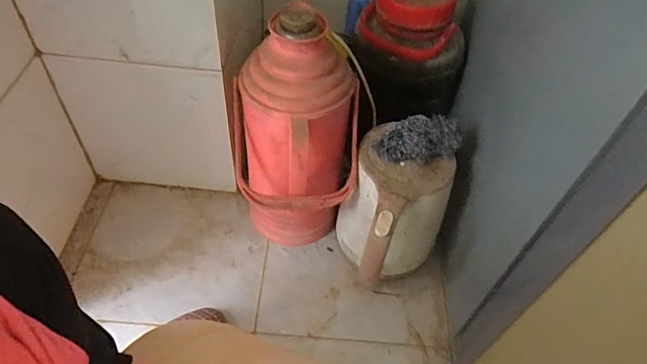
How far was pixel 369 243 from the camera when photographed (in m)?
0.625

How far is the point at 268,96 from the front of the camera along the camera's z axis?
601mm

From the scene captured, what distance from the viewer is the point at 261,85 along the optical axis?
1.960 ft

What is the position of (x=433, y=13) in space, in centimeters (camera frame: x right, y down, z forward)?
(17.3, -26.7, 73.6)

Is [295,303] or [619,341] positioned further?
[295,303]

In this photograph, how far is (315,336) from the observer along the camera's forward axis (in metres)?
0.728

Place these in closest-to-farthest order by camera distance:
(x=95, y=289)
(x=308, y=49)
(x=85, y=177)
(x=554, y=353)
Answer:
(x=308, y=49), (x=554, y=353), (x=95, y=289), (x=85, y=177)

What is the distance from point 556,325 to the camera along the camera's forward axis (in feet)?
2.113

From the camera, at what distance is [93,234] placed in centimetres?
81.6

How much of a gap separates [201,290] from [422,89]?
1.616ft

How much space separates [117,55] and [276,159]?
10.59 inches

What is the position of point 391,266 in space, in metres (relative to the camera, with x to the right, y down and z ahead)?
(0.109, 0.135, 0.746)

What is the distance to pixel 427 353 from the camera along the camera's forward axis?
28.29 inches

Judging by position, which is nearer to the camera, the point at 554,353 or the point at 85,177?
the point at 554,353

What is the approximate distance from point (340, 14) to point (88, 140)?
1.953ft

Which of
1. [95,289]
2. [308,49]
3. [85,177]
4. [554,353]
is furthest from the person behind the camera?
[85,177]

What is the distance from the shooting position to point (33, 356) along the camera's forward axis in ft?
0.818

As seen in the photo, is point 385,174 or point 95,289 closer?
point 385,174

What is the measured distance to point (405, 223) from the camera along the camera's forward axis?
657 mm

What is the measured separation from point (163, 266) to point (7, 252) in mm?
453

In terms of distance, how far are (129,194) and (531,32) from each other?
768 mm

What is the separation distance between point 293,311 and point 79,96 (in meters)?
0.485

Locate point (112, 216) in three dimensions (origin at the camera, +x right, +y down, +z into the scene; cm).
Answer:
(-38.5, 6.2, 85.0)
